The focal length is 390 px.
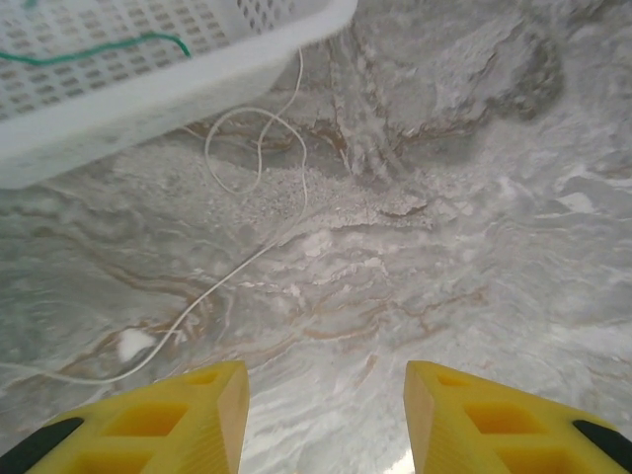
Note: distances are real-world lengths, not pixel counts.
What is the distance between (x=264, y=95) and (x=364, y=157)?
91 millimetres

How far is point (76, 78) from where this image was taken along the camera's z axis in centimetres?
26.4

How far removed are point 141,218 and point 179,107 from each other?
0.08 metres

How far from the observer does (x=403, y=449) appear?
0.25 m

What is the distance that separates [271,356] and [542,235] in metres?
0.24

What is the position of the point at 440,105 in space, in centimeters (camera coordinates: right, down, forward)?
(10.3, -11.3, 33.0)

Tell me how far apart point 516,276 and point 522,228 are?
4.1 centimetres

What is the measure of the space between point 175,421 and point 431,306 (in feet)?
0.77

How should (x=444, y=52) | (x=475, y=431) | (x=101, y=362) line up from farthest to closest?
1. (x=444, y=52)
2. (x=101, y=362)
3. (x=475, y=431)

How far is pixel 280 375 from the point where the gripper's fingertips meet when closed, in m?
0.17

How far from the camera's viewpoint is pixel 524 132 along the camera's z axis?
1.118ft

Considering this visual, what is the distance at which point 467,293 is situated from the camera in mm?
289

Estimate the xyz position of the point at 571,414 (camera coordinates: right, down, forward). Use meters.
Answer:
(0.043, 0.030, 0.066)

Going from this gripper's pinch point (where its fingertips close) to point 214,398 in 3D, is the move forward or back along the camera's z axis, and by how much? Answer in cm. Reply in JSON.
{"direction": "back", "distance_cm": 2.2}

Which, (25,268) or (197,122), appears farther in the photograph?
(197,122)

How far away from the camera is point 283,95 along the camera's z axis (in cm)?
30.1

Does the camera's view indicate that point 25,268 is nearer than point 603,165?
Yes

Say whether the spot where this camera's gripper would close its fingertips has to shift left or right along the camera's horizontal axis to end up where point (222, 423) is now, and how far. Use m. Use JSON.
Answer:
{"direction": "left", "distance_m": 0.020}

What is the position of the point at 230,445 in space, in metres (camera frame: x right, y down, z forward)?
(-0.019, 0.043, 0.080)

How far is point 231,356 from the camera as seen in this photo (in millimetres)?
245

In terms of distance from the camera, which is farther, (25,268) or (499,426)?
(25,268)

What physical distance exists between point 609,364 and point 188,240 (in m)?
0.33

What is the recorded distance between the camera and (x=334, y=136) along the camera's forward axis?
0.30 m

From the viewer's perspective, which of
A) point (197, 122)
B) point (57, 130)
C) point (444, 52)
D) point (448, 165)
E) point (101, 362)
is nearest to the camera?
point (57, 130)

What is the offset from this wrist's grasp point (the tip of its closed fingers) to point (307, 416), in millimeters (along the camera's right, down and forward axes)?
(-10, 78, 152)

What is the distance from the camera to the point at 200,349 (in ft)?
0.80

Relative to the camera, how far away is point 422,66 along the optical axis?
337 millimetres
